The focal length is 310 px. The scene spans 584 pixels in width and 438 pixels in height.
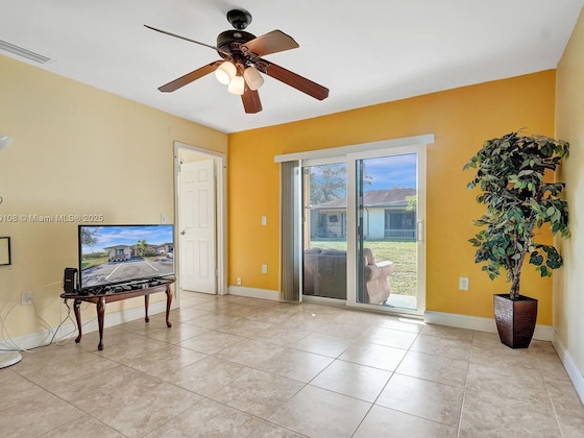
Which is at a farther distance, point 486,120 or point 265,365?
point 486,120

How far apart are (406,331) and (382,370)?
0.96 meters

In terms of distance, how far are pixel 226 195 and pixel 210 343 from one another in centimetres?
259

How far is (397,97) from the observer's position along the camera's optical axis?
3488 mm

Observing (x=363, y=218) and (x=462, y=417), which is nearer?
(x=462, y=417)

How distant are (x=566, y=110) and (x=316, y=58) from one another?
2.10m

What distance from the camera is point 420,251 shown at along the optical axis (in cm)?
339

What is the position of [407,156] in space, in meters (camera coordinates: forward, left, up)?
(3.54, -1.36, 0.73)

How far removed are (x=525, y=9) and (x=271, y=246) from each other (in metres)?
3.65

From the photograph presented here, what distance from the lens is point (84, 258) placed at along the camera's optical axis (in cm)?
283

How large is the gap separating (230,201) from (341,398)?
11.8 ft

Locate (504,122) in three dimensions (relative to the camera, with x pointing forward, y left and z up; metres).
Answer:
(2.97, -2.12, 0.96)

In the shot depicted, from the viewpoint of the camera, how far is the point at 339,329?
3205mm

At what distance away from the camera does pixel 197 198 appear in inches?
201

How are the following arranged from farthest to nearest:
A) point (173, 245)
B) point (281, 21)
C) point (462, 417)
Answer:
point (173, 245) > point (281, 21) > point (462, 417)

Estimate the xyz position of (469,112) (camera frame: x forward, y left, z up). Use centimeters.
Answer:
(313, -186, 112)

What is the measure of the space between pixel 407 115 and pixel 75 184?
11.9ft

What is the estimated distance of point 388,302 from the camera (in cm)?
371

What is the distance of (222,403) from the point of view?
75.5 inches

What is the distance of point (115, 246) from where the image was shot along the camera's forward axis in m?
3.03

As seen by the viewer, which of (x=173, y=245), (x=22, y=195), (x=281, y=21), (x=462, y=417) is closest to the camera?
(x=462, y=417)

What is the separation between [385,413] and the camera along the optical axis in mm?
1767

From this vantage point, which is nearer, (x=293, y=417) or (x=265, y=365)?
(x=293, y=417)
